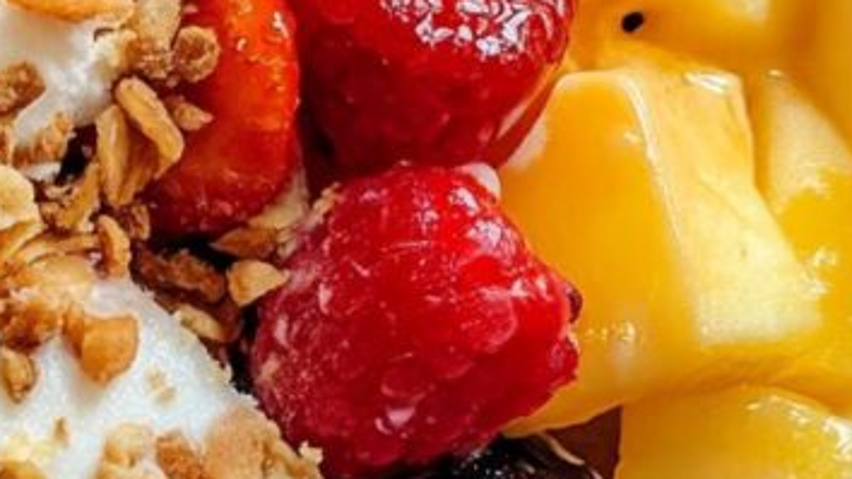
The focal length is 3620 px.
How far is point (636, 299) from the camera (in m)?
0.272
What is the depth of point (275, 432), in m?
0.272
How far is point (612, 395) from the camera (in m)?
0.276
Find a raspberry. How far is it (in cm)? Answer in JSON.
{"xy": [410, 326], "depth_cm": 26.4}
